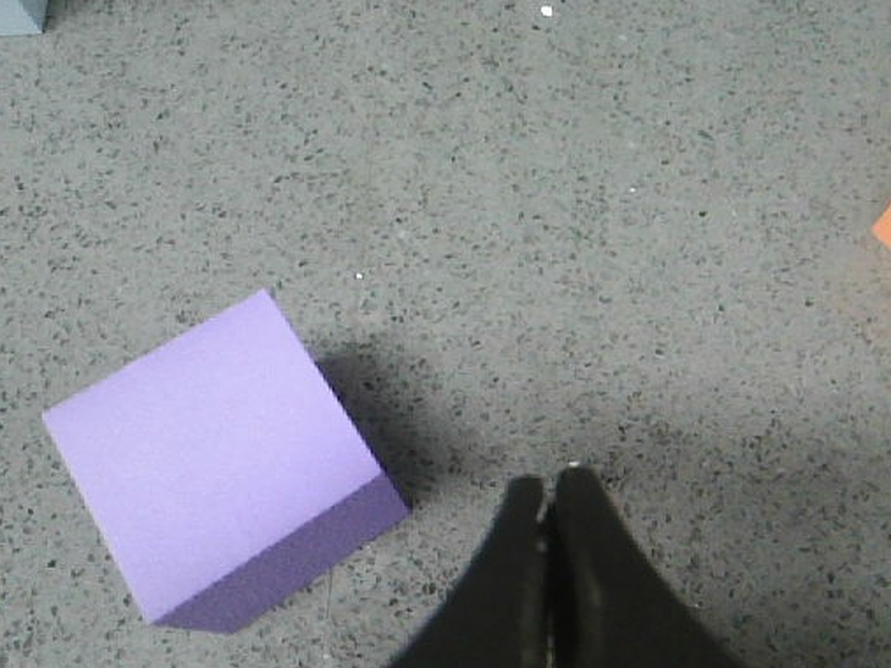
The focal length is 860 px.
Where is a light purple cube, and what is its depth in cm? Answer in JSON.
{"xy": [227, 477], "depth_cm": 21.0}
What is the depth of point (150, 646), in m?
0.250
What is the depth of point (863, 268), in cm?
30.6
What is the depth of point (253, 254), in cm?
29.7
